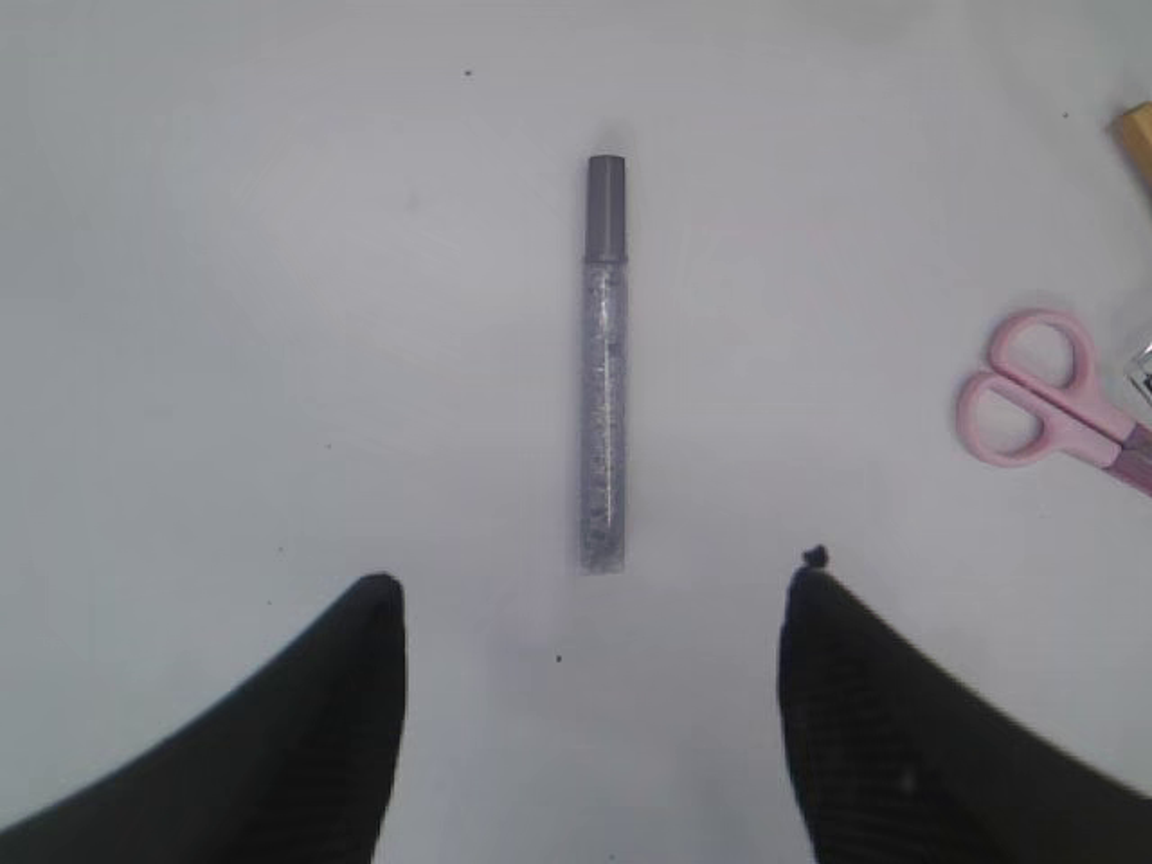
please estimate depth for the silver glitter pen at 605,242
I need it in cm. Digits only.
26.7
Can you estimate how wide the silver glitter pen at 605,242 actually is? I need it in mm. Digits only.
13
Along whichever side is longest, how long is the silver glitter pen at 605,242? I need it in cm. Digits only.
12.7
